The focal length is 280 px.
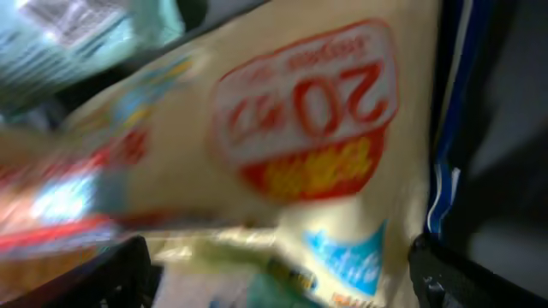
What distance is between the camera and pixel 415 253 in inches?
3.43

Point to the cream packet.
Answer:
(291, 146)

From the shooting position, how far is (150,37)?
3.86 inches

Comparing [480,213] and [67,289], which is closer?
[67,289]

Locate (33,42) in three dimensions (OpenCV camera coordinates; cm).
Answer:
(-8.1, -3.8, 9.2)

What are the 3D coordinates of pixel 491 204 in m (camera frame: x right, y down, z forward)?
(0.076, 0.017, 0.097)

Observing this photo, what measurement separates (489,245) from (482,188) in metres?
0.024

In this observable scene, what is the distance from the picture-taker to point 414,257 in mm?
88

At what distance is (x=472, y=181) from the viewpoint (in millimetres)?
97

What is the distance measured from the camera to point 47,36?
9.1 centimetres

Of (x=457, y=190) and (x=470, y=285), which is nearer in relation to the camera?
(x=470, y=285)

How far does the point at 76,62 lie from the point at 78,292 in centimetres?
8.0

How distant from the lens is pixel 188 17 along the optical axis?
0.099m

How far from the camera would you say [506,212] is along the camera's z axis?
9.6cm

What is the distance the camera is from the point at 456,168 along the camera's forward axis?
0.097 m

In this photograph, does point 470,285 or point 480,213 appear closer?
point 470,285

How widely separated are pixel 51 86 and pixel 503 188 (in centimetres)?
17.5
